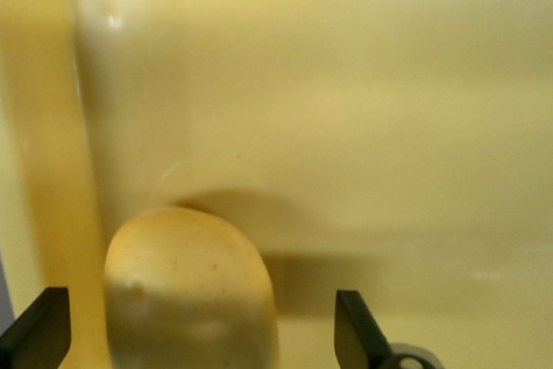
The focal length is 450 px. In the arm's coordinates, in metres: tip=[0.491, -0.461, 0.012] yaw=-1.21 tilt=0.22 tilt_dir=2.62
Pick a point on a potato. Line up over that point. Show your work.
Potato: pixel (192, 313)
Going straight down, the gripper lands at: (203, 318)
Gap right in the image ≈ 0.001 m
Gap up in the image ≈ 0.014 m
Image right, in the arm's axes = (cos(yaw), sin(yaw)) = (cos(-1.21), sin(-1.21)) = (0.353, -0.936)
Image up, in the arm's axes = (-sin(yaw), cos(yaw)) = (0.936, 0.353)
Move = gap right * image right + gap up * image up = 0.001 * (0.353, -0.936) + 0.014 * (0.936, 0.353) = (0.013, 0.004) m
Target = tip + move = (0.491, -0.461) + (0.013, 0.004) = (0.504, -0.457) m
Distance to move = sqrt(0.013^2 + 0.004^2) = 0.014 m
Already lined up (within 0.02 m)? 0.014 < 0.02, so yes
